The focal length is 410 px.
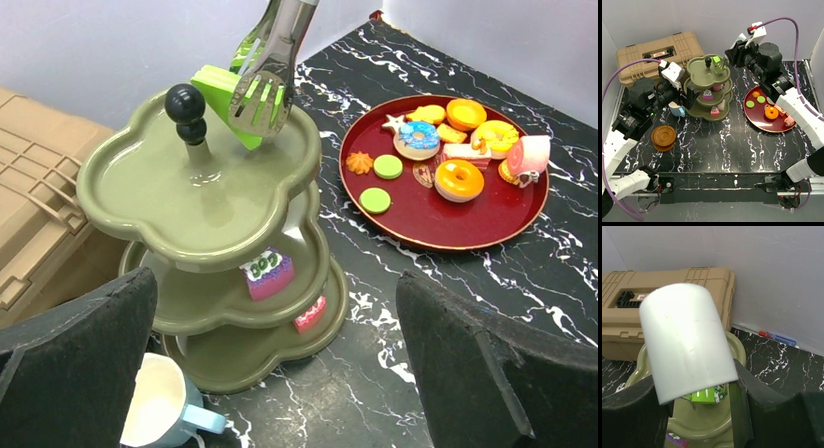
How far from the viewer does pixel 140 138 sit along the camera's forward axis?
1.188ft

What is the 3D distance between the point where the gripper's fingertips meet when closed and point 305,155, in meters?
0.20

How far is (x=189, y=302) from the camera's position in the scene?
388mm

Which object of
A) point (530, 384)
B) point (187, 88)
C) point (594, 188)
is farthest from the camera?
point (594, 188)

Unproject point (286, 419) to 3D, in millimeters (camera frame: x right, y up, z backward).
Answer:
(-14, -223, -454)

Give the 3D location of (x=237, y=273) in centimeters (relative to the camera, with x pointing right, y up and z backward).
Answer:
(-6.1, -4.8, -39.3)

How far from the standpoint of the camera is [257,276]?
0.37 metres

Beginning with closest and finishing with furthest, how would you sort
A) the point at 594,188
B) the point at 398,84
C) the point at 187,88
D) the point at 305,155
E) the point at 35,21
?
the point at 187,88, the point at 305,155, the point at 35,21, the point at 594,188, the point at 398,84

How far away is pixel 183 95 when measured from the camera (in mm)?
281

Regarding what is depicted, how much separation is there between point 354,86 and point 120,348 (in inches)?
28.66

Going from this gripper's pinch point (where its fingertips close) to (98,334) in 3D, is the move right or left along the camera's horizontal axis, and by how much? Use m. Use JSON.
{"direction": "left", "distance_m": 0.042}

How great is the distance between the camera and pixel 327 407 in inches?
18.13

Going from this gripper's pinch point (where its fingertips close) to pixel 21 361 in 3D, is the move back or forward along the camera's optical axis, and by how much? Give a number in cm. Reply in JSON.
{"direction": "back", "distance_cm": 7.9}

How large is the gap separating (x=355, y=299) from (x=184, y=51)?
0.47 m

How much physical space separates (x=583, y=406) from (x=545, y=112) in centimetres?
77.6

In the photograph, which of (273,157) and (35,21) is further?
(35,21)

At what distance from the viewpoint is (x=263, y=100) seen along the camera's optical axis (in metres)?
0.29

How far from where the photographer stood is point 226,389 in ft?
1.51

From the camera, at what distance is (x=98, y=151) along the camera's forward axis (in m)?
0.34

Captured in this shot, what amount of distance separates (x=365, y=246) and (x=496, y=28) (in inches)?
19.23

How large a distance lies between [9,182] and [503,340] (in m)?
0.45

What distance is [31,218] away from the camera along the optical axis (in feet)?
1.21

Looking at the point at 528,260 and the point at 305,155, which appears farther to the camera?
the point at 528,260

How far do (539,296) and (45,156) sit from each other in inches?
23.59

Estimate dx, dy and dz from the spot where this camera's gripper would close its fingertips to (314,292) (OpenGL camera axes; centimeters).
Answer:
(2.3, -4.7, -24.0)

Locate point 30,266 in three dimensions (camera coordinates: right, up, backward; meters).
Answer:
(-0.252, -0.041, -0.364)

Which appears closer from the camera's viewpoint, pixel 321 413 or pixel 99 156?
pixel 99 156
